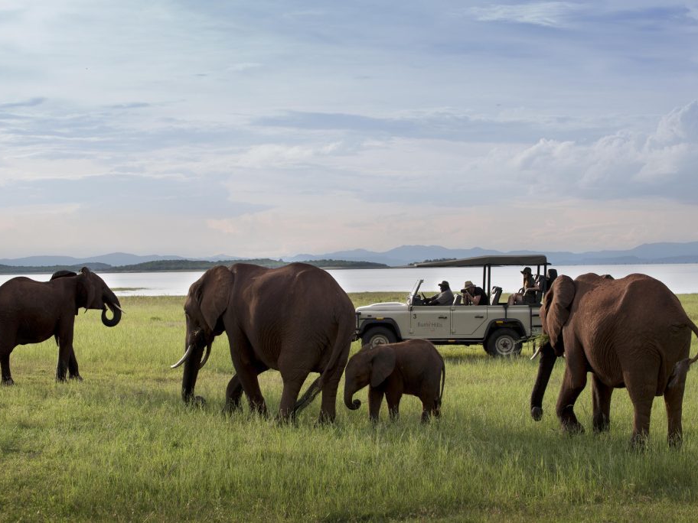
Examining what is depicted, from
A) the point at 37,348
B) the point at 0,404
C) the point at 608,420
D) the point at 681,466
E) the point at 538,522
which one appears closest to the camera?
the point at 538,522

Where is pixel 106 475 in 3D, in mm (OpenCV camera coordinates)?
(-2450, 2165, 8529)

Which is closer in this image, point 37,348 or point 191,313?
point 191,313

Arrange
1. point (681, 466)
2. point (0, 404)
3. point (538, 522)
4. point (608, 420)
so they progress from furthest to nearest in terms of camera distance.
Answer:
point (0, 404)
point (608, 420)
point (681, 466)
point (538, 522)

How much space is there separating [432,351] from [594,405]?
2.22 meters

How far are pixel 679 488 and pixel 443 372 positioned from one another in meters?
4.02

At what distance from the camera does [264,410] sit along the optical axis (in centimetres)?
1162

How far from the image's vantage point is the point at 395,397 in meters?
11.4

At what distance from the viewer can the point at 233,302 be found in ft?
37.6

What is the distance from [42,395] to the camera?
14.2 m

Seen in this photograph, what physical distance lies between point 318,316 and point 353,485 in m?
2.93

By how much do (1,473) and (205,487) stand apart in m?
2.25

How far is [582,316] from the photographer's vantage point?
990cm

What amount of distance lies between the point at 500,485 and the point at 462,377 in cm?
873

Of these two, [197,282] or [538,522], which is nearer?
[538,522]

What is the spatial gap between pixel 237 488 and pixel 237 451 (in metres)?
1.15

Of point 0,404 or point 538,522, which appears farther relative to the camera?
point 0,404

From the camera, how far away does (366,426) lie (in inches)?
426

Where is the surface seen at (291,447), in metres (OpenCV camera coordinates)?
(-0.63, 2.07, 9.39)

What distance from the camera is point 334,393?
10890mm

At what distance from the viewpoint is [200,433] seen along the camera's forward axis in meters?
10.5

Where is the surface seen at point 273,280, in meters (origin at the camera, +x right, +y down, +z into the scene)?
(-0.99, 0.26, 11.08)

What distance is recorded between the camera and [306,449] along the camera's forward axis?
9.29m
